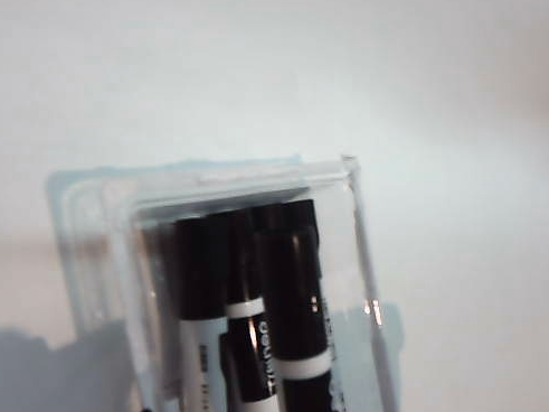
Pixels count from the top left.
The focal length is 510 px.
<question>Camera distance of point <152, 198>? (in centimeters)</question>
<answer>I'd estimate 17 cm.</answer>
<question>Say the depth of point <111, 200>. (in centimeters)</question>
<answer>Its depth is about 16 cm.</answer>
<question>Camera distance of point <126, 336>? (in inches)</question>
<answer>Roughly 6 in from the viewpoint.</answer>
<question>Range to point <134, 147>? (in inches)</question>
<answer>Somewhere near 7 in.</answer>
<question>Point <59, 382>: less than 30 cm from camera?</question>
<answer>Yes.</answer>
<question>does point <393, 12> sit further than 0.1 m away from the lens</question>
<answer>Yes.</answer>
